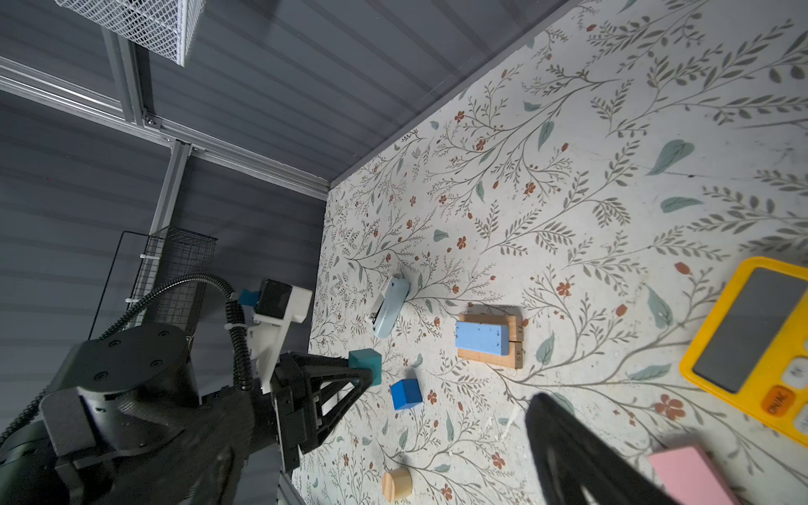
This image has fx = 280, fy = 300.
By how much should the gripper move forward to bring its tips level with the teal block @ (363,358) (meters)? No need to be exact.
0.16 m.
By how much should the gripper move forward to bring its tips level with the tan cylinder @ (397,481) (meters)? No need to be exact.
0.14 m.
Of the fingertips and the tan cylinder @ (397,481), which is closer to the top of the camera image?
The fingertips.
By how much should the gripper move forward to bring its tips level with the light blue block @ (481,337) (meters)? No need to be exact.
0.17 m.
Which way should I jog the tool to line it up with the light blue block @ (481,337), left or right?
Right.
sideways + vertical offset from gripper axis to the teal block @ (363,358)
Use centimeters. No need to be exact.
3 cm left, 15 cm down.
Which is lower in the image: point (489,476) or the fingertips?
Point (489,476).
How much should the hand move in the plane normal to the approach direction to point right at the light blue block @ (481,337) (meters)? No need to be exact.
0.10 m right, 0.14 m down.
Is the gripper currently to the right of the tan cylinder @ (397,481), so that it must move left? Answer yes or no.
No.
